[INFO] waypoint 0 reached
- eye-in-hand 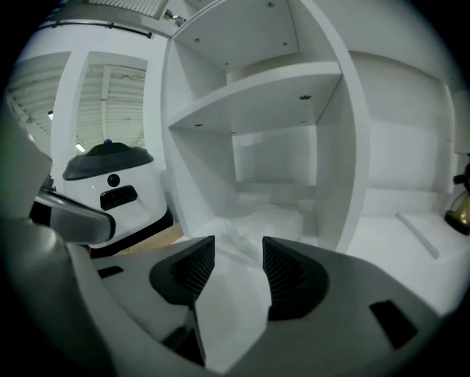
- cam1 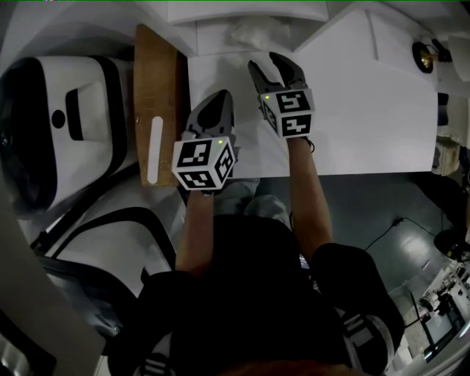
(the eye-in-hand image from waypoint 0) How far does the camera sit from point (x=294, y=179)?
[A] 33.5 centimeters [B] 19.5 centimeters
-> A
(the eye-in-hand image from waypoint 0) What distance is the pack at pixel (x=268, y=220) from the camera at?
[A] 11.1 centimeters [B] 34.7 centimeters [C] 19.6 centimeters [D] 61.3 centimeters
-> C
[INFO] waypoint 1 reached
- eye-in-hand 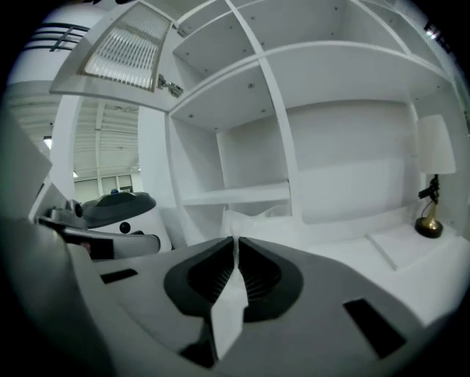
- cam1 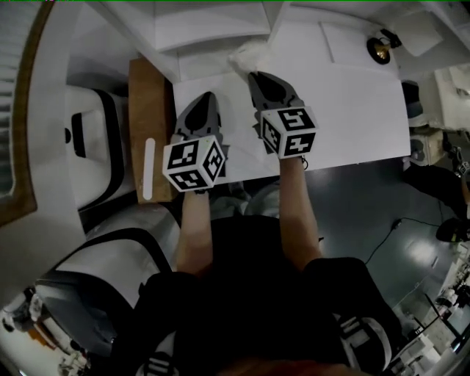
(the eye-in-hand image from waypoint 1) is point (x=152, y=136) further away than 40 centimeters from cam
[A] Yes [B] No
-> A
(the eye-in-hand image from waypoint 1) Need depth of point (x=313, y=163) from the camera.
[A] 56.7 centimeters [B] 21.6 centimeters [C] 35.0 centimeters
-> C
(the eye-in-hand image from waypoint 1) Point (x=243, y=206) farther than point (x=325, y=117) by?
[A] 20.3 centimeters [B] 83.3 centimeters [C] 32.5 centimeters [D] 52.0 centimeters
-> A
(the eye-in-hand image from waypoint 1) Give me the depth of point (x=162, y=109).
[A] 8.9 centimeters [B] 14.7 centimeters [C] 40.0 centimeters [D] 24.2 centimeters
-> D
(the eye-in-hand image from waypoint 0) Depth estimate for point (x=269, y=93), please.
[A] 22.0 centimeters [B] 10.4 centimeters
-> B
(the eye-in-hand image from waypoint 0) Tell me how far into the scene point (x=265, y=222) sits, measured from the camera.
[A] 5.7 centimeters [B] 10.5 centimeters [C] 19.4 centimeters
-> C
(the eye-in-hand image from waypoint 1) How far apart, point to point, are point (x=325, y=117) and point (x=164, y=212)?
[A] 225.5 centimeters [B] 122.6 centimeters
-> B
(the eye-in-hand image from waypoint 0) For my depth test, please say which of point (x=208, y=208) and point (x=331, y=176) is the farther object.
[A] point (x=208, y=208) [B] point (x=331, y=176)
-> A
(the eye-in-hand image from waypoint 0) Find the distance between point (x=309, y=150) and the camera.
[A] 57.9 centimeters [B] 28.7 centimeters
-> B
